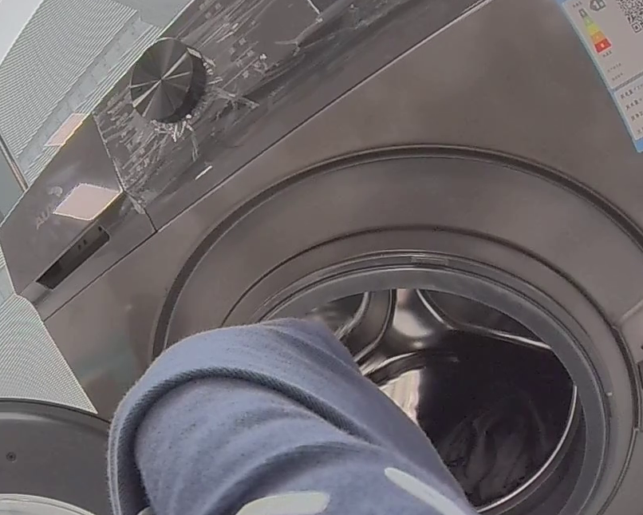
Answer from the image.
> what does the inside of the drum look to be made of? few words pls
Shiny metal, likely stainless steel
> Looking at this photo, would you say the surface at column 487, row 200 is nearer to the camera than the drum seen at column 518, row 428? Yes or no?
yes
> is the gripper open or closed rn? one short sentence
Can't tell, the gripper's jaws aren't visible in this shot.
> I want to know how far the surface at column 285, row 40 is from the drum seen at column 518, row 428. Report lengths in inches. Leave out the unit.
17.0
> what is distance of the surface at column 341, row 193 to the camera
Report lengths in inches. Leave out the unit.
10.8
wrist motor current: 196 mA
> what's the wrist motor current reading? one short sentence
The wrist motor current reads 196 mA.
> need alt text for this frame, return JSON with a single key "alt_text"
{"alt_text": "Tilted close-up of a grey front-loading washing machine with its door open and blue fabric in front of the opening"}
